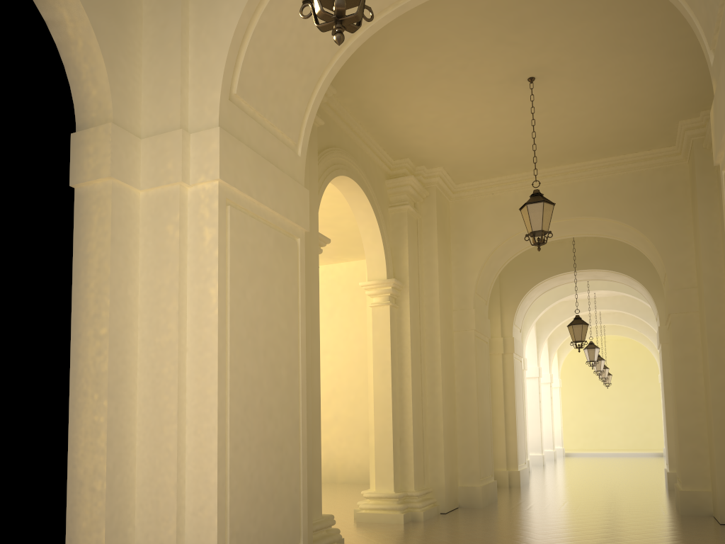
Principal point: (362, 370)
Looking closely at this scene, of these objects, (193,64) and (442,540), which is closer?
(193,64)

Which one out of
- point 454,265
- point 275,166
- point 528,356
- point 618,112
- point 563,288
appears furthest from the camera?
point 528,356

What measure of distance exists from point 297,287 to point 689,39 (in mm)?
6408

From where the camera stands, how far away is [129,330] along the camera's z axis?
4885mm

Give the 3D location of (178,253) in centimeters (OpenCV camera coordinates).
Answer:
(-144, -92, 486)

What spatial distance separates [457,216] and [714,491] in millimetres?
7024

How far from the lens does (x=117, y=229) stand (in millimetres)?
4818

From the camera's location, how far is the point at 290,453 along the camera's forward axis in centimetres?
567

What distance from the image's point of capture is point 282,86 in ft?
18.5

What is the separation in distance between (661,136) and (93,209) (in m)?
9.87

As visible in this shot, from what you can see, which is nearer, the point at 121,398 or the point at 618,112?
the point at 121,398

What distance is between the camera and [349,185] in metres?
10.2

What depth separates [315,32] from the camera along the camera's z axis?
561 cm

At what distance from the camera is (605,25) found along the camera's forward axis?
25.6 ft

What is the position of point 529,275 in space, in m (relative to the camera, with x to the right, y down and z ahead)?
(4.50, -2.56, 16.73)

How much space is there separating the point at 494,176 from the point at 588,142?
198cm

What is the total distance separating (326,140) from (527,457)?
1514 centimetres

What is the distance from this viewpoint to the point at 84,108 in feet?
16.2

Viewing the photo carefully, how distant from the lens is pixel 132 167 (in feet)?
16.2

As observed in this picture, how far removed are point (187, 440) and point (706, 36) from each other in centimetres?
497

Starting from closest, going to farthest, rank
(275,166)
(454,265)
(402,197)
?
(275,166), (402,197), (454,265)

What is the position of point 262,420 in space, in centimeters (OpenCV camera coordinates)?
(-85, 42, 527)

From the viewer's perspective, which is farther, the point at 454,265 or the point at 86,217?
the point at 454,265
